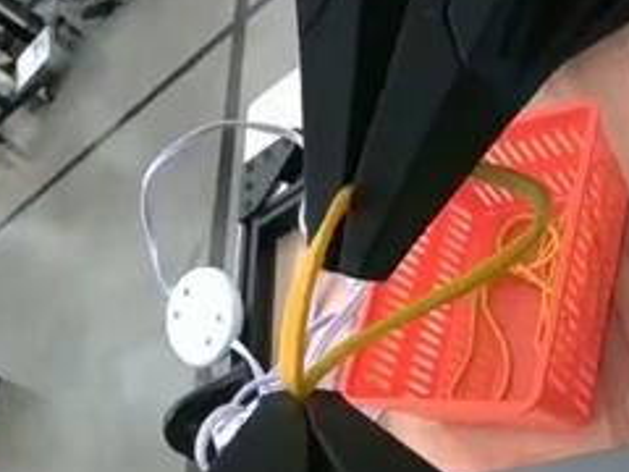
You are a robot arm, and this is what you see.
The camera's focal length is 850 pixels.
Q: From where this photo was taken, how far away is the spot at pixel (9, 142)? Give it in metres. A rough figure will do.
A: 4.7 meters
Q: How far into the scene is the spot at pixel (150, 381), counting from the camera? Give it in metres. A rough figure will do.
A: 2.4 meters
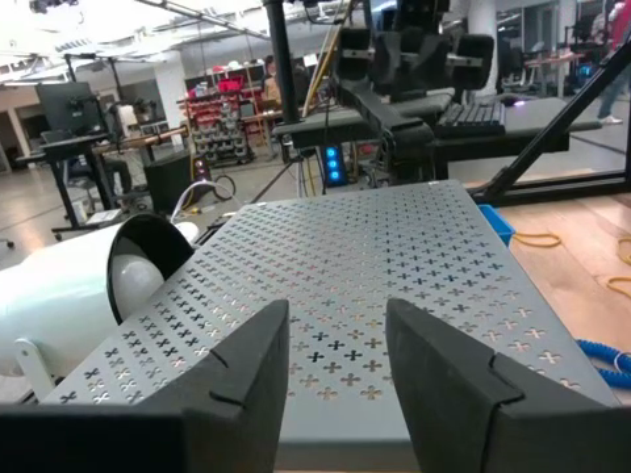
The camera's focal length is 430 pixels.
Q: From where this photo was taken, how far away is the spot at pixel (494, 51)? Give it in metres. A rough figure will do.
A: 0.5 meters
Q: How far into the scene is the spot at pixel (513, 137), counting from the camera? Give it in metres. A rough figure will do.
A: 1.0 meters
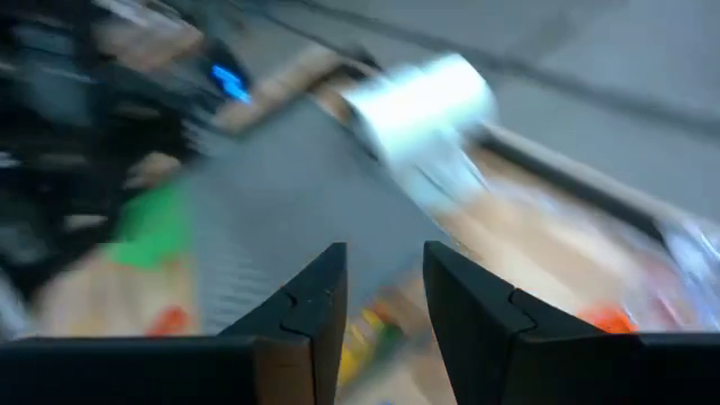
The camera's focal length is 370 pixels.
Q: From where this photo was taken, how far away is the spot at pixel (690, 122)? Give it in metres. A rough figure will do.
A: 1.4 meters
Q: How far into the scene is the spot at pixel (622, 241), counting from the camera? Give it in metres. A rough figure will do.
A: 0.4 meters
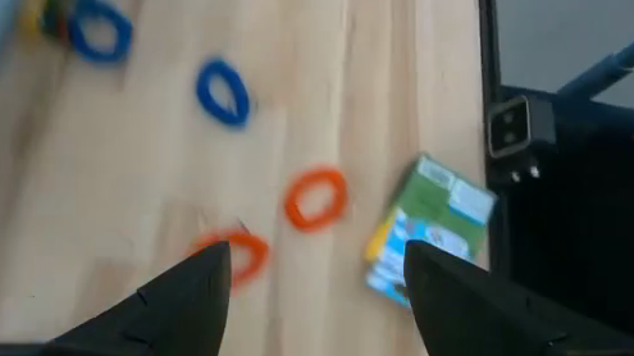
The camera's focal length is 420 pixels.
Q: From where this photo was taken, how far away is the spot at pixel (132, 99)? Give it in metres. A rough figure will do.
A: 0.3 meters
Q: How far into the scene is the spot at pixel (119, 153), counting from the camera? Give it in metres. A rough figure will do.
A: 0.3 meters
